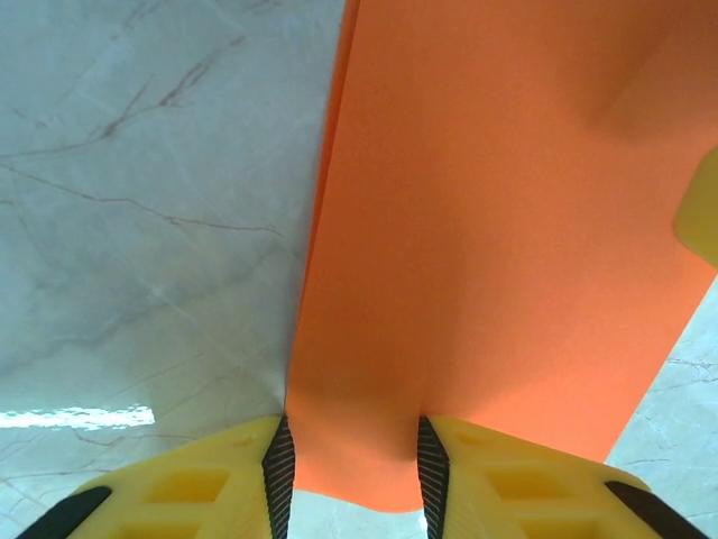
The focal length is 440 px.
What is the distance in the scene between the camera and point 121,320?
7.0 cm

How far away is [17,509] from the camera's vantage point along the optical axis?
0.09 metres

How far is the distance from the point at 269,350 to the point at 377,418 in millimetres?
31

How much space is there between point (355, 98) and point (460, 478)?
0.186 feet

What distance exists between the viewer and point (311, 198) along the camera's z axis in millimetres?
68

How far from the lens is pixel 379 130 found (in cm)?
6.5

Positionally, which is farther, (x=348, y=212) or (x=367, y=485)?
(x=367, y=485)

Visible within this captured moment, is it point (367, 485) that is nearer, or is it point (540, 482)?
point (540, 482)

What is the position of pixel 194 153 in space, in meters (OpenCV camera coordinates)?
(-0.022, -0.016, 0.060)

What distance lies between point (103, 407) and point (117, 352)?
0.01 m

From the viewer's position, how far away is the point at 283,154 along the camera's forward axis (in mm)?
63

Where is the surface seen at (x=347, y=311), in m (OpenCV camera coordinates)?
(-0.001, 0.007, 0.080)

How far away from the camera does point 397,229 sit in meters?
0.07

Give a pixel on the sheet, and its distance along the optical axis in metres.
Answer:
[494, 225], 0.078 metres

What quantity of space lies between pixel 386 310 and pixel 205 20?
2.09 inches

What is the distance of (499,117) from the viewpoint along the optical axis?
0.07 meters

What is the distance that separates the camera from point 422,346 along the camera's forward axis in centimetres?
8.8

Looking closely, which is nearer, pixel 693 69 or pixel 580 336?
pixel 693 69
